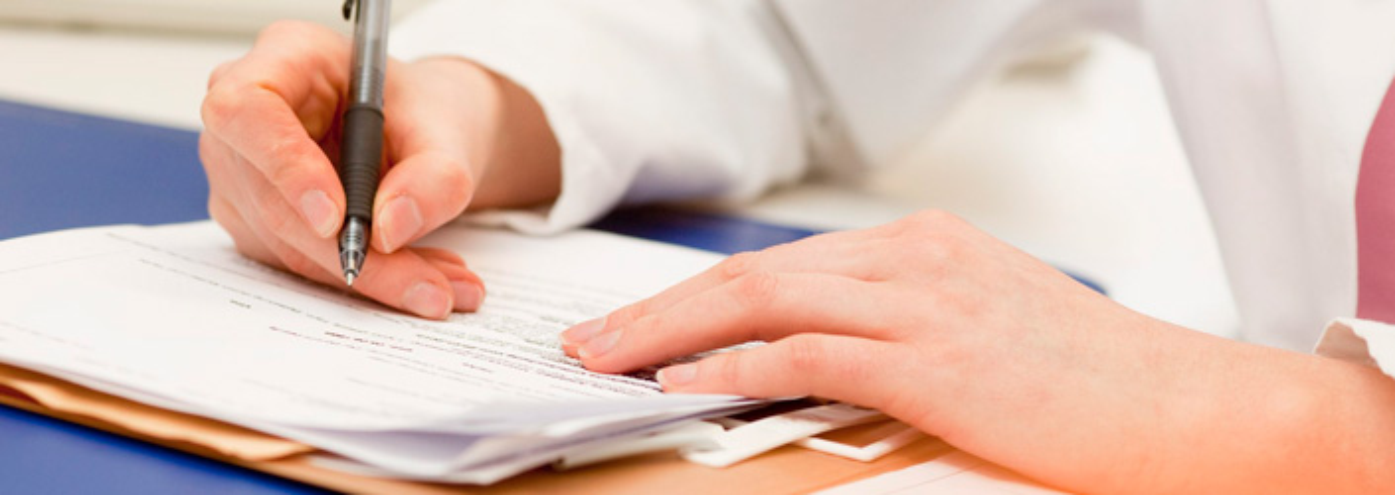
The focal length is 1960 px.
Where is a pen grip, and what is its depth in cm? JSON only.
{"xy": [361, 159], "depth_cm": 58.2}
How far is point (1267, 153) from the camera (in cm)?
69.7
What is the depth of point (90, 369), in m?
0.49
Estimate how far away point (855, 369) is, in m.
0.51
